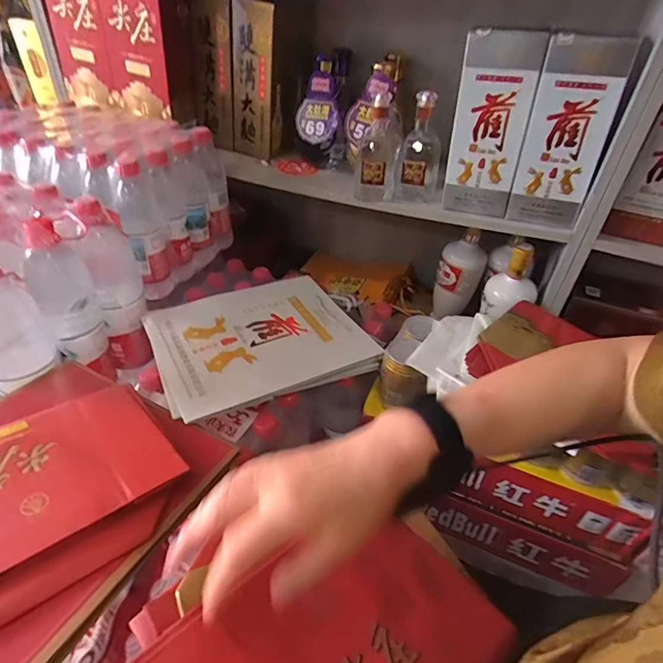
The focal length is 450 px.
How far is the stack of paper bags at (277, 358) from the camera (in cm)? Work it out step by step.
Opposite edges: (169, 406), (380, 346)
Physical size ≈ 33.1 cm
Apparent size = √((380 − 169)² + (406 − 346)²) = 219 px
Depth = focal length × physical size ÷ apparent size = 450 × 33.1 ÷ 219 = 68.0 cm
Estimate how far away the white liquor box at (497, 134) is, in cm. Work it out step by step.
Opposite edges: (510, 29), (481, 215)
Physical size ≈ 27.8 cm
Apparent size = √((510 − 481)² + (215 − 29)²) = 188 px
Depth = focal length × physical size ÷ apparent size = 450 × 27.8 ÷ 188 = 66.5 cm
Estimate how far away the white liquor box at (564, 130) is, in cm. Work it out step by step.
Opposite edges: (597, 36), (544, 227)
Physical size ≈ 28.5 cm
Apparent size = √((597 − 544)² + (227 − 36)²) = 198 px
Depth = focal length × physical size ÷ apparent size = 450 × 28.5 ÷ 198 = 64.8 cm
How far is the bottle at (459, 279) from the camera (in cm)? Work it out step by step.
Opposite edges: (472, 228), (448, 316)
Physical size ≈ 17.7 cm
Apparent size = √((472 − 448)² + (316 − 228)²) = 91 px
Depth = focal length × physical size ÷ apparent size = 450 × 17.7 ÷ 91 = 87.5 cm
